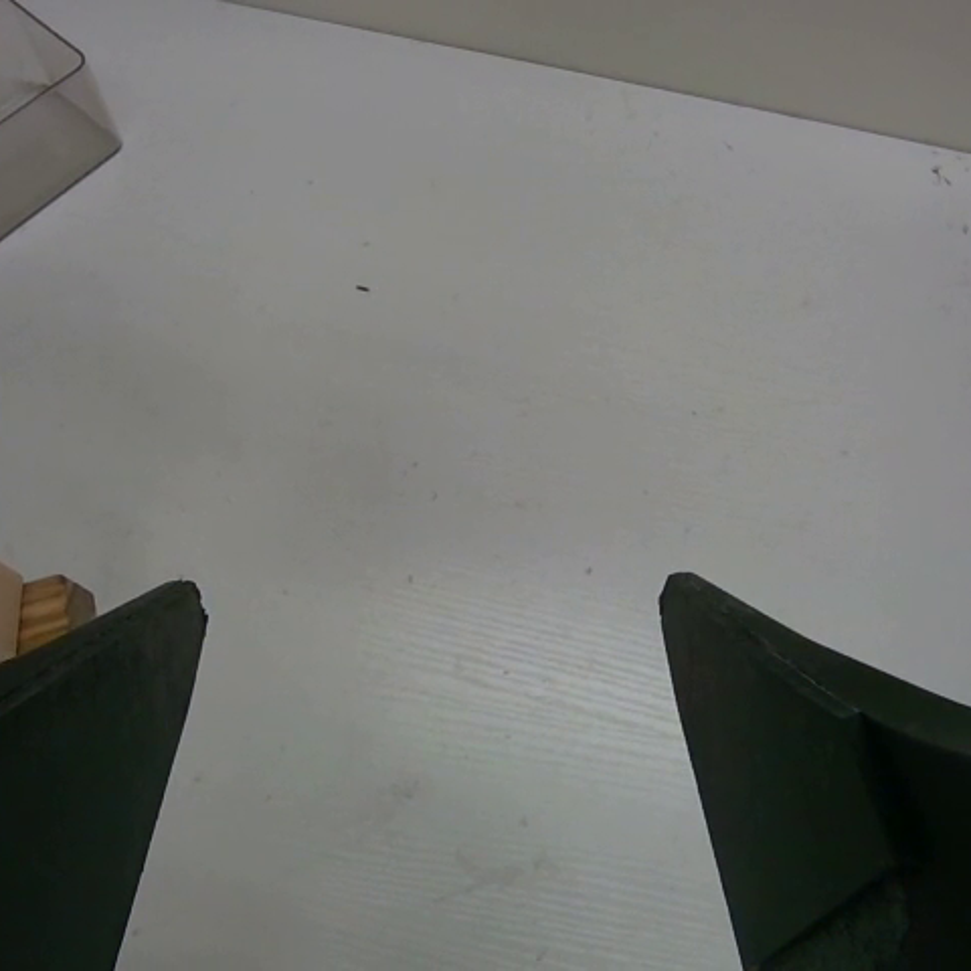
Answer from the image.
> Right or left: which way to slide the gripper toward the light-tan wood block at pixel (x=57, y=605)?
left
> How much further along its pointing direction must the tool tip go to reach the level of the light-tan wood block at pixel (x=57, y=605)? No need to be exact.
~7 centimetres
